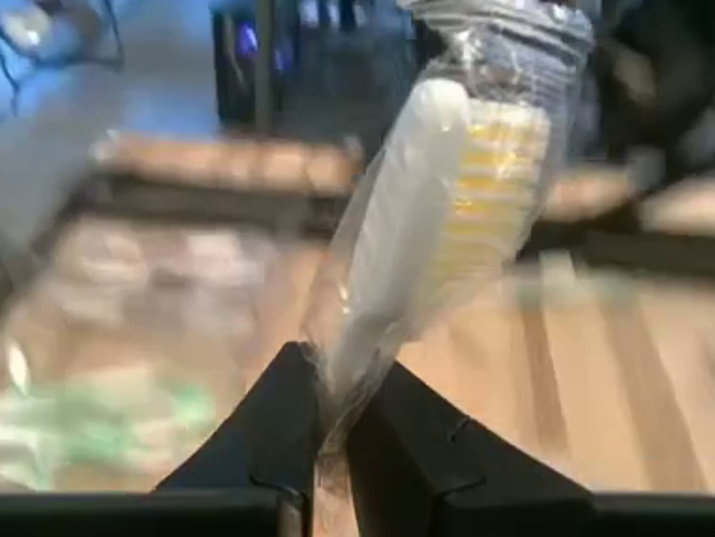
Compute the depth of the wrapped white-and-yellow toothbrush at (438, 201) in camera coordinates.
8.3 centimeters
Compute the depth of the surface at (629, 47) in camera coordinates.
34.0 centimeters
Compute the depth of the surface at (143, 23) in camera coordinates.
337.5 centimeters
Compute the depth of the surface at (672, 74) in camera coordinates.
33.0 centimeters
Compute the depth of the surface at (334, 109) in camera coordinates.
251.3 centimeters
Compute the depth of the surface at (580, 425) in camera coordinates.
48.8 centimeters
